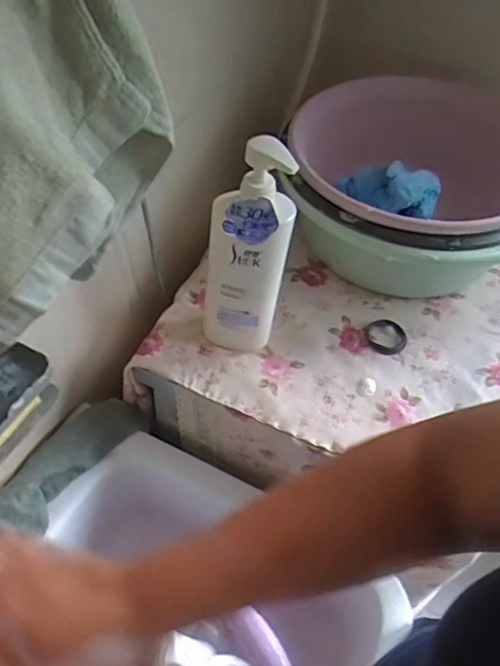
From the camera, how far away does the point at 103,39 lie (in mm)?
382

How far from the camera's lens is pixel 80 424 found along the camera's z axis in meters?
0.712

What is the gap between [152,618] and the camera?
1.013 feet

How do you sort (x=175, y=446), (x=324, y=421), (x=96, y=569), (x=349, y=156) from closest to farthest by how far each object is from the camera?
(x=96, y=569) < (x=324, y=421) < (x=175, y=446) < (x=349, y=156)

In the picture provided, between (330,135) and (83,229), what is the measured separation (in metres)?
0.759

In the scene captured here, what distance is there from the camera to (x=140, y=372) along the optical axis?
0.698 m

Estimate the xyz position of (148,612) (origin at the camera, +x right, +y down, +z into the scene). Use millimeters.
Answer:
(-59, 163, 308)

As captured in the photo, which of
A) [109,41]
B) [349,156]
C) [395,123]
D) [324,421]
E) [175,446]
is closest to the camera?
[109,41]

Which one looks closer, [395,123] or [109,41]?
[109,41]

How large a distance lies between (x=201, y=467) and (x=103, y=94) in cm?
47.8

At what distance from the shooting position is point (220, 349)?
722 millimetres

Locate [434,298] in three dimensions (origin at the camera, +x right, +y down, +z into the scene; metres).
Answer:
(0.260, -0.046, 0.808)

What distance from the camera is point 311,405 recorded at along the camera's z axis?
0.676 meters

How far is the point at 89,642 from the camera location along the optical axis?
0.991 ft

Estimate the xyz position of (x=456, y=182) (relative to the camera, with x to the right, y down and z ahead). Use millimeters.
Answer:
(392, -283, 1111)

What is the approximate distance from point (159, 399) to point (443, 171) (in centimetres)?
70.8

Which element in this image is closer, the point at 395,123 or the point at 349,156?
the point at 395,123

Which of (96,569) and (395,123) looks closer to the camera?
(96,569)

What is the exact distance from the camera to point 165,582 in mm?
309

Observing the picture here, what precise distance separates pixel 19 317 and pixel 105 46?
0.195 meters

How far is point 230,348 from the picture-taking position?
0.726 m

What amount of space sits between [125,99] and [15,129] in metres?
0.101

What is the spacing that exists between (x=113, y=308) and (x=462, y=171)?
0.700 meters
